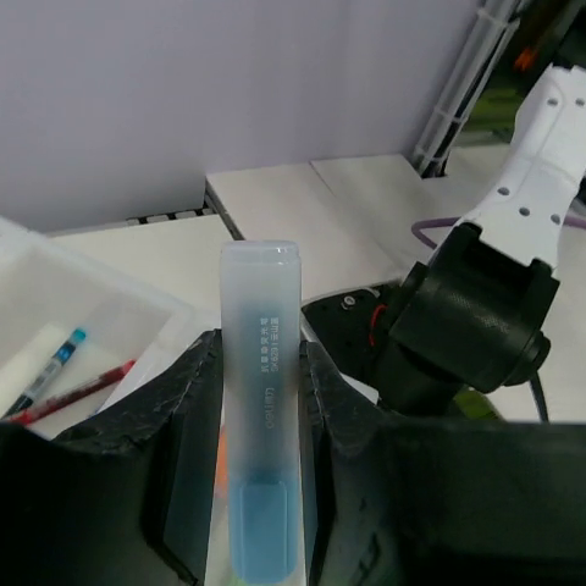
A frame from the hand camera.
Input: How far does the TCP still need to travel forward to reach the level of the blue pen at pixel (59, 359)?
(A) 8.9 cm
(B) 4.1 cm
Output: (A) 8.9 cm
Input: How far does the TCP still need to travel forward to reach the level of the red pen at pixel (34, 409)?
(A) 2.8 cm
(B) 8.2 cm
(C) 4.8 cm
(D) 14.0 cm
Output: (C) 4.8 cm
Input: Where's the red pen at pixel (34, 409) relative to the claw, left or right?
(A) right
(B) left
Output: (B) left
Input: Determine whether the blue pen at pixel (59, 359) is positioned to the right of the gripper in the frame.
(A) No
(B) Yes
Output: (A) No
